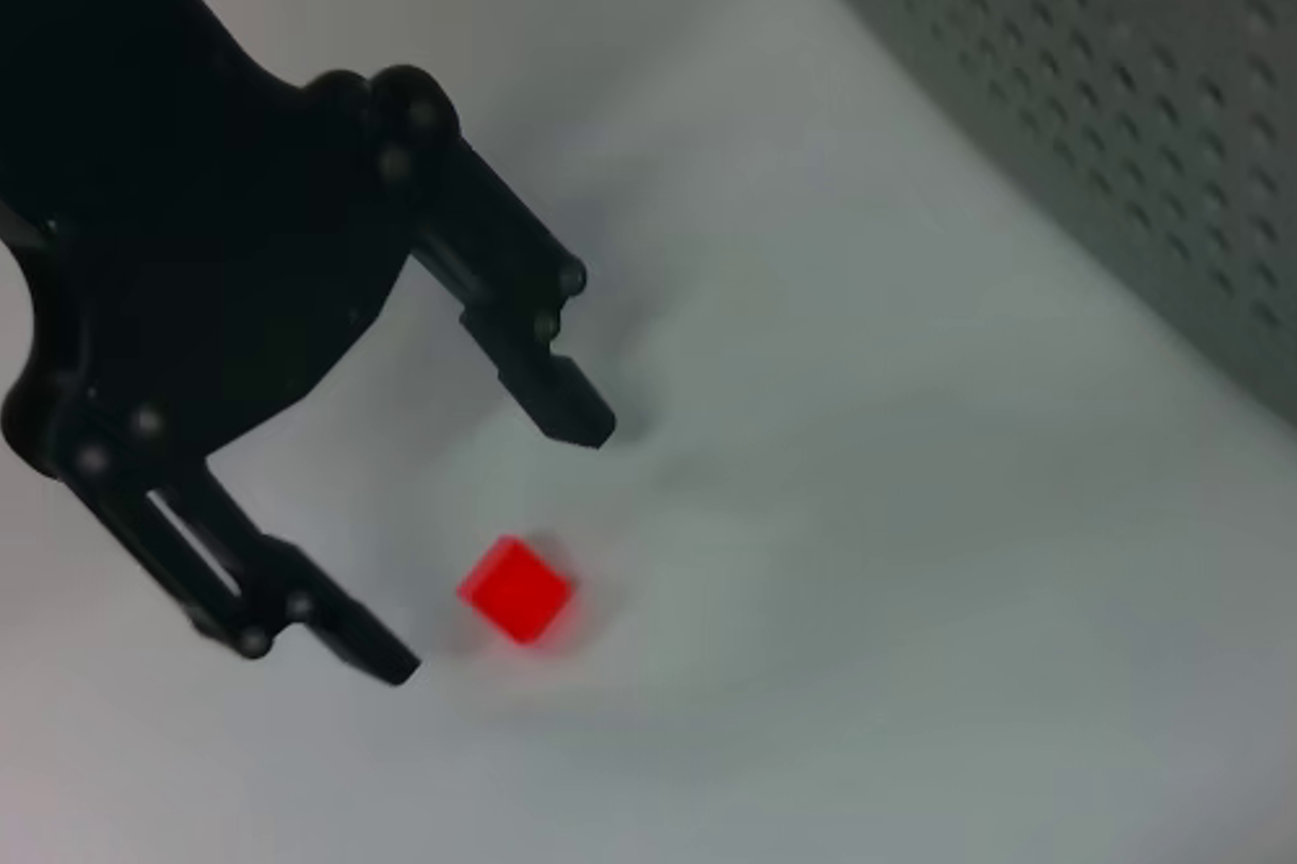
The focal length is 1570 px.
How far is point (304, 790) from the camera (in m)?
0.32
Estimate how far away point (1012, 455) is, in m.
0.30
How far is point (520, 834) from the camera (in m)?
0.30
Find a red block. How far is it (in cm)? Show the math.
Location: (517, 590)
Opposite edges: (483, 561), (554, 621)
Size in the image = √((554 - 483)² + (621 - 561)²) = 93 px
Actual size ≈ 1.9 cm
Distance = focal length · actual size / size in the image = 1570 · 1.9 / 93 = 32.1 cm
